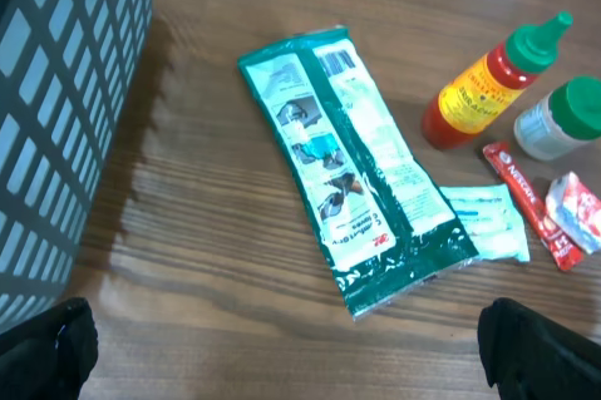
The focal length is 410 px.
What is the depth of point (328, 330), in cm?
36.9
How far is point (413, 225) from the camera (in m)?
0.382
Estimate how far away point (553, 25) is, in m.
0.311
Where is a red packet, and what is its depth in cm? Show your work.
Location: (566, 253)
Edge pixels: (489, 145), (574, 265)
Size in pixels = √((574 − 489)² + (265 − 145)²) = 147 px
Physical size ≈ 15.3 cm
Depth = focal length × physical size ÷ size in pixels = 410 × 15.3 ÷ 147 = 42.7 cm
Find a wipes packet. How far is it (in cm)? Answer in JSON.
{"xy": [390, 235], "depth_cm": 37.7}
